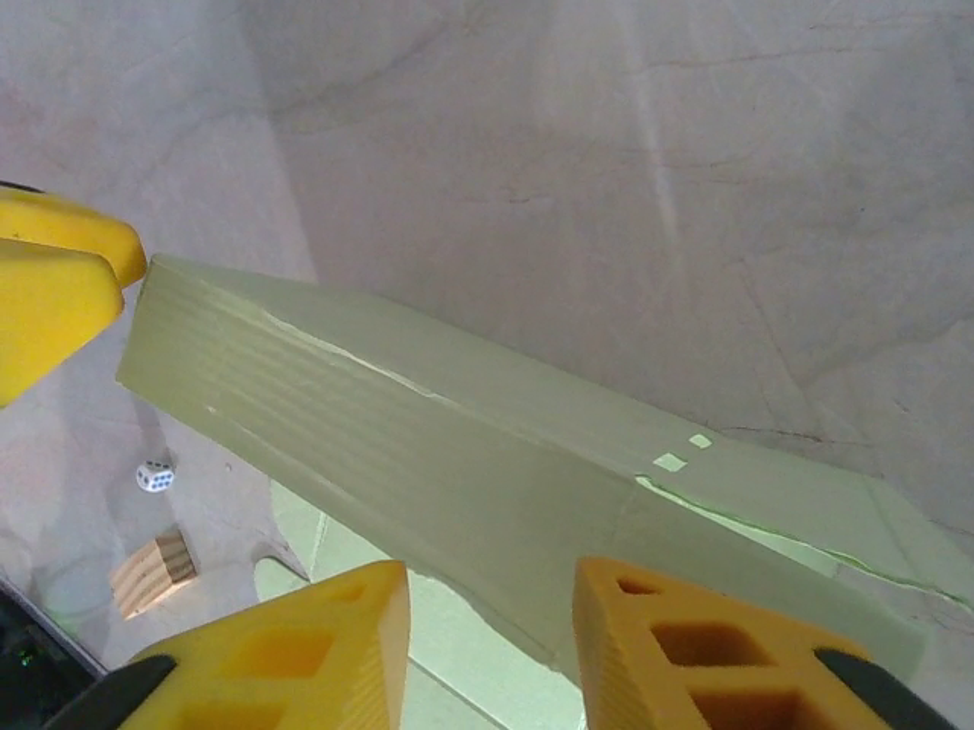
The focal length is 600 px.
How far forward of the tool tip is the small die at (154, 476), along the tool axis? Report lengths in centimeters.

19.5 cm more.

How far left or right should I steer the arm to line up with the small die at (154, 476)? Report lengths in centimeters.

18.0 cm left or so.

